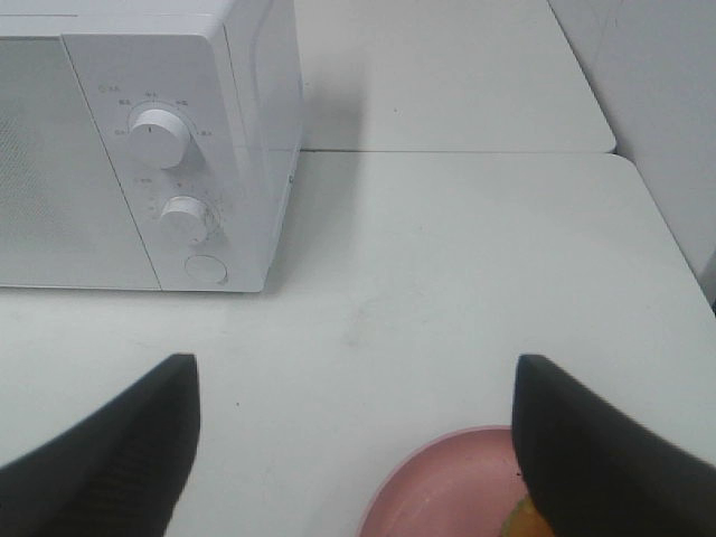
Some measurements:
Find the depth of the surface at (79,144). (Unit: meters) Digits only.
0.402
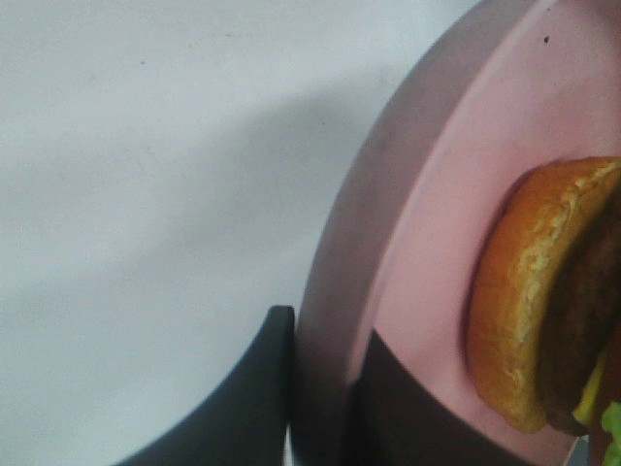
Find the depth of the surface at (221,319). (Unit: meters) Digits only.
0.299
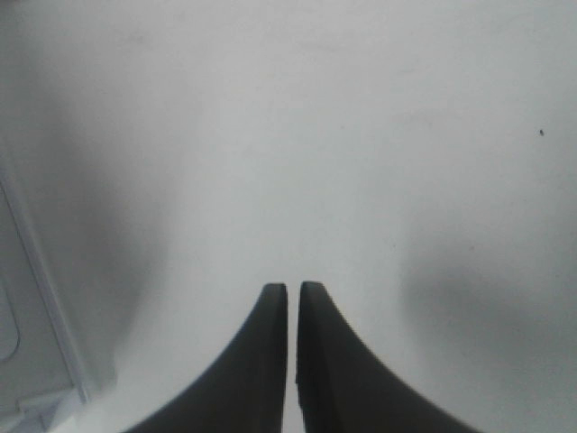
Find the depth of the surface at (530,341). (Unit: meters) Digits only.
0.173
